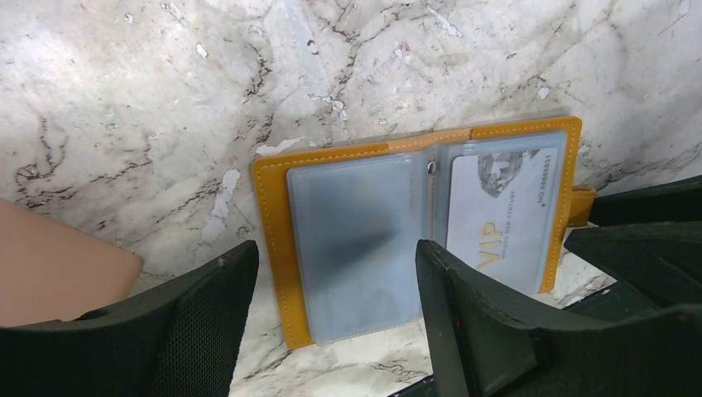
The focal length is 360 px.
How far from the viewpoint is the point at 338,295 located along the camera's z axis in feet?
0.568

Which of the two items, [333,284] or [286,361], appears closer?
[333,284]

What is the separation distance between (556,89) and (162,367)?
0.193 m

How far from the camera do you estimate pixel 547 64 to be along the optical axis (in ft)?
0.549

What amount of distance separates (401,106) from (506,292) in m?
0.095

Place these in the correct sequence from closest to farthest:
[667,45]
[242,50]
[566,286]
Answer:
[242,50] < [667,45] < [566,286]

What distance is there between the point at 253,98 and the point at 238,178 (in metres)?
0.033

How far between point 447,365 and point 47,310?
12.0 centimetres

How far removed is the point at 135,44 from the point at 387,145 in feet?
0.333

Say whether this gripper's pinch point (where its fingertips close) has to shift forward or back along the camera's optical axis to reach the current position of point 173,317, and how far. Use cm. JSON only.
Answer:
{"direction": "back", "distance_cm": 7.2}

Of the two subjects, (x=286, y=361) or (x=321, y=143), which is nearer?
(x=321, y=143)

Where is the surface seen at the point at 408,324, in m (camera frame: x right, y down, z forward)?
(0.032, 0.071, 0.209)

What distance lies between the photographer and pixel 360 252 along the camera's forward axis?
16.6 cm

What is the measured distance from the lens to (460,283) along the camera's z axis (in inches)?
3.76

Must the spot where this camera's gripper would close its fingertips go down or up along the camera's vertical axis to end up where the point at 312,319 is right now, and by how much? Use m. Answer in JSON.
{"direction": "down", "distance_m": 0.039}

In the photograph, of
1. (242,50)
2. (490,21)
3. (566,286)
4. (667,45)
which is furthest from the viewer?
(566,286)

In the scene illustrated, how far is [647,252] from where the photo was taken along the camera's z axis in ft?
0.526

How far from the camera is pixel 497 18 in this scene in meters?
0.153

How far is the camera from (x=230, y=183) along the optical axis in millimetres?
150

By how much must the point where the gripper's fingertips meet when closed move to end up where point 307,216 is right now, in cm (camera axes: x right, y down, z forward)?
(-1.3, -1.3, 0.5)

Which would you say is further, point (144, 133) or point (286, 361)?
point (286, 361)

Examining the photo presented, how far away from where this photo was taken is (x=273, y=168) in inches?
5.86

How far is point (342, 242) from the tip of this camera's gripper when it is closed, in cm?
1.3

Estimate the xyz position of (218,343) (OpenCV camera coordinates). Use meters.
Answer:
(-0.039, 0.040, 0.102)

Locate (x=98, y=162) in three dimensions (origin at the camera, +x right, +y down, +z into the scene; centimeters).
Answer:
(-9.6, -1.5, 13.4)

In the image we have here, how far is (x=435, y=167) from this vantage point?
16.6cm

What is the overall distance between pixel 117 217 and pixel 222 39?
0.082 m
